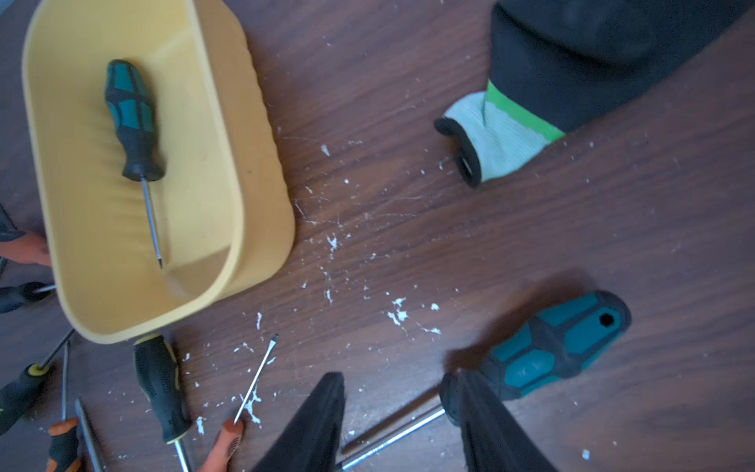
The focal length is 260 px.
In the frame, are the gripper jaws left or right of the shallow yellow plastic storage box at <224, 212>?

Right.

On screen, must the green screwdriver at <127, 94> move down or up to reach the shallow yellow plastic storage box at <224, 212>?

Down.

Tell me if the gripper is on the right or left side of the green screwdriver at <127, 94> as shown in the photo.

Right.

